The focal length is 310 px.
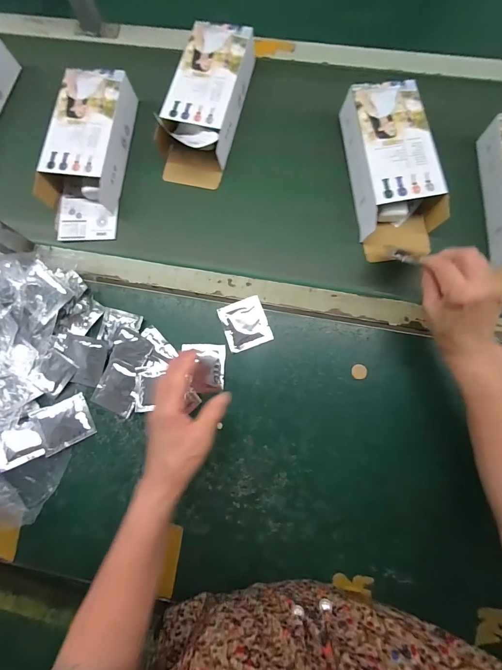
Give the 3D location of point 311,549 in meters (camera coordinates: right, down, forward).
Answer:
(0.080, 0.280, 0.410)

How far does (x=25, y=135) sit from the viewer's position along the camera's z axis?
0.61 m

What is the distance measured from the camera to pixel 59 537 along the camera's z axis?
431mm

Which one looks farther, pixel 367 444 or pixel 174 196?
pixel 174 196

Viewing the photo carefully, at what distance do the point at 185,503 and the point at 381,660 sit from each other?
26.3cm

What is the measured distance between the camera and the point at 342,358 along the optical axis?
44.8 centimetres

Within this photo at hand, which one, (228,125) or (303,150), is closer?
(228,125)

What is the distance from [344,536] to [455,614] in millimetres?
169

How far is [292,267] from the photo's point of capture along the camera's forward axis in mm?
527

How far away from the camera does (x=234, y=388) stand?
451 millimetres

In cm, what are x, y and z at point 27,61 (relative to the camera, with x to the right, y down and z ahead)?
(-40.7, -49.8, 57.1)

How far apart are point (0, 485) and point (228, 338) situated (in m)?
0.35

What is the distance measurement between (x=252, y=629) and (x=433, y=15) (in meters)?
1.15

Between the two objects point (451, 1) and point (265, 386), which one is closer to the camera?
point (265, 386)

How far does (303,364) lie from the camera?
0.45 meters

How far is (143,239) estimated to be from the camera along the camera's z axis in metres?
0.51

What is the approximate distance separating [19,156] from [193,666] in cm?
82.6

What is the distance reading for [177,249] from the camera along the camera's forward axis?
52.0 cm

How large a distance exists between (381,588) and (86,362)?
0.50 m

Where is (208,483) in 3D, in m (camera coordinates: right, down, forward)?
(-0.058, 0.202, 0.427)

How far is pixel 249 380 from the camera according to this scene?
45.3 cm

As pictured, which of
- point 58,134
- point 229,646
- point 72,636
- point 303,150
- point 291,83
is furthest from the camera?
point 303,150

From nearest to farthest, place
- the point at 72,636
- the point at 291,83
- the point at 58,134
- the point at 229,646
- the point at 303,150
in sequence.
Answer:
the point at 229,646, the point at 72,636, the point at 58,134, the point at 291,83, the point at 303,150
